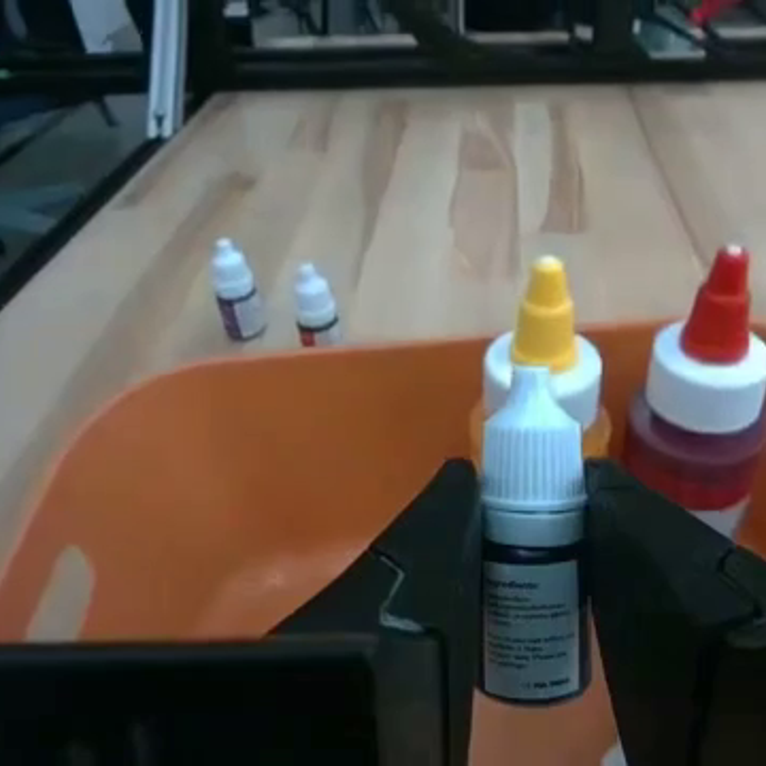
Prompt: If the gripper ignored the item closer to the image's top edge, which of the white-capped bottle seen at x=535, y=626 or the yellow bottle seen at x=545, y=343 would it pick?
Response: the white-capped bottle

Prompt: If a photographer sorted just the white-capped bottle seen at x=535, y=626 and the yellow bottle seen at x=545, y=343 into near and far layers, would the white-capped bottle seen at x=535, y=626 go in the foreground or the background?
Response: the foreground

